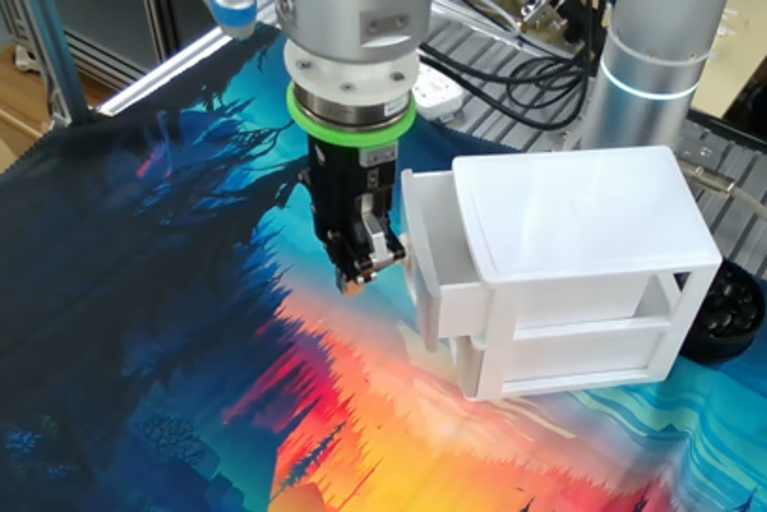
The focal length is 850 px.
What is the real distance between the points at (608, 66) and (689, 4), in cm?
13.8
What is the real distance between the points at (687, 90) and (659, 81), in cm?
4.7
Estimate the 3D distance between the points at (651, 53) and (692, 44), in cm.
4.7
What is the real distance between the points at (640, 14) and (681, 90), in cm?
11.4
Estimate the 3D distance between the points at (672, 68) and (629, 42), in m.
0.059
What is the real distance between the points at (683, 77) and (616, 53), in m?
0.086
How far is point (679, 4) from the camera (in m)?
0.932
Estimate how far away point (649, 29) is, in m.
0.964
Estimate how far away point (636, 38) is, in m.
0.981
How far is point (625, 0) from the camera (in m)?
0.982
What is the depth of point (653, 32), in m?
0.964
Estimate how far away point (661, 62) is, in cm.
99.0
